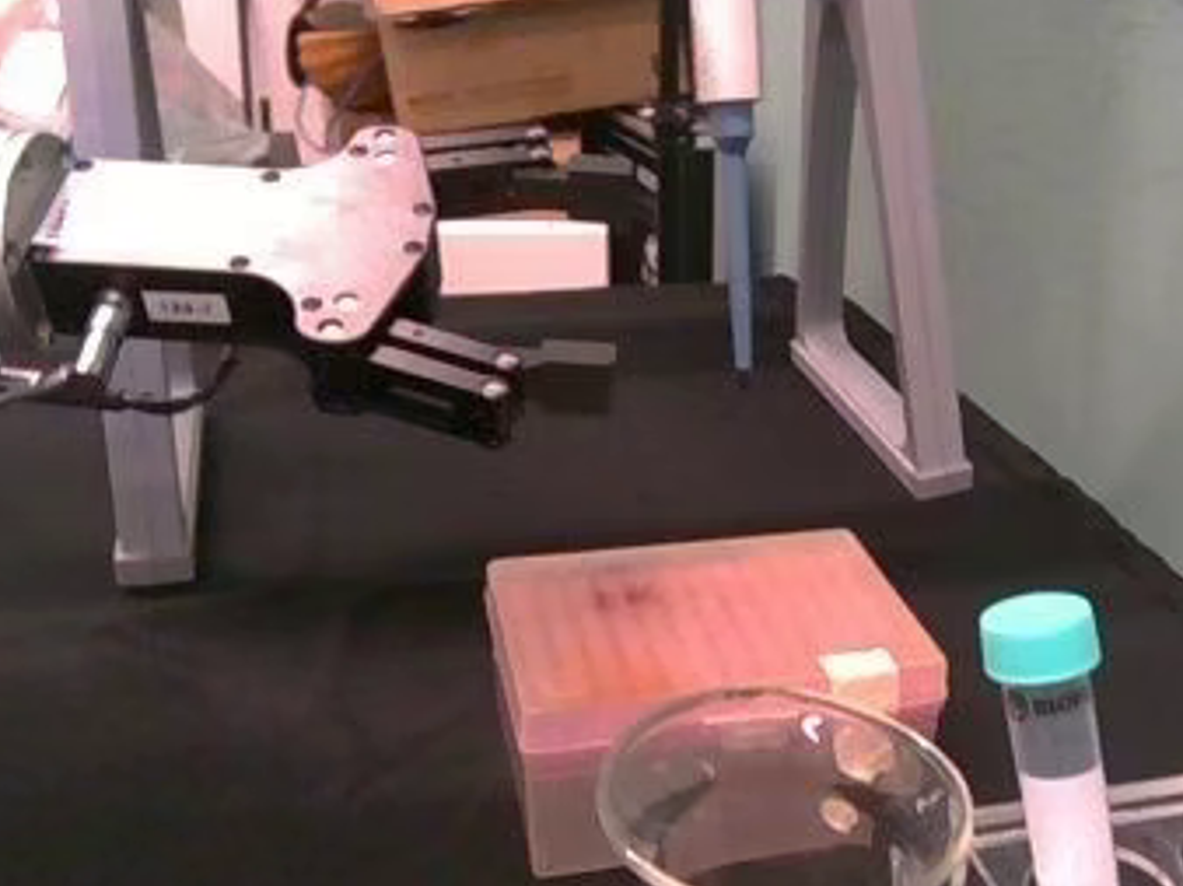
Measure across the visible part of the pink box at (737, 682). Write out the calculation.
Physical size ≈ 11.8 cm
Opposite edges: (509, 721), (937, 649)
Apparent size = √((937 - 509)² + (721 - 649)²) = 434 px
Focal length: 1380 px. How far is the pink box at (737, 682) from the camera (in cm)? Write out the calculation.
Depth = focal length · physical size / apparent size = 1380 · 11.8 / 434 = 37.5 cm
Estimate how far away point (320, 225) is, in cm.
35.3
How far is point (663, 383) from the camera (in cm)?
68.1
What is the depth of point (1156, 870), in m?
0.28
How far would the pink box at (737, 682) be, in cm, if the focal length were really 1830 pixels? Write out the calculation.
Depth = focal length · physical size / apparent size = 1830 · 11.8 / 434 = 49.8 cm
